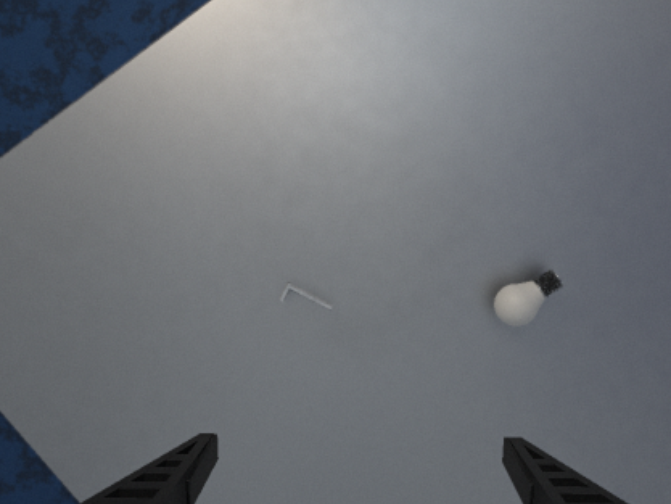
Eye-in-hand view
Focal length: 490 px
> From where this photo was taken, how far away is the hex key at column 303, row 293 (inches)? Roughly is fine. Tell me briefly.
Maybe 15 inches.
> From the camera, how far is the bulb at column 525, row 298 (inches)? Roughly is fine. Tell me briefly.
Approximately 14 inches.
> Tell me the distance from the camera to point column 280, row 268. In inches, please. Roughly is fine. Tell me briefly.
Maybe 15 inches.
> Estimate depth: point column 205, row 214. In inches, please. Roughly is fine. Answer in a sentence.
Point column 205, row 214 sits about 15 inches away.
> Range to point column 480, row 44 (inches)? Roughly is fine. Answer in a sentence.
The camera is 14 inches from point column 480, row 44.
> distance camera point column 197, row 65
In inches, please. Roughly is fine. Answer in a sentence.
The depth is 14 inches.
> how far apart point column 288, row 214 and the bulb at column 525, row 298
In inches, please. Roughly is fine. Tell me briefly.
Approximately 7 inches.
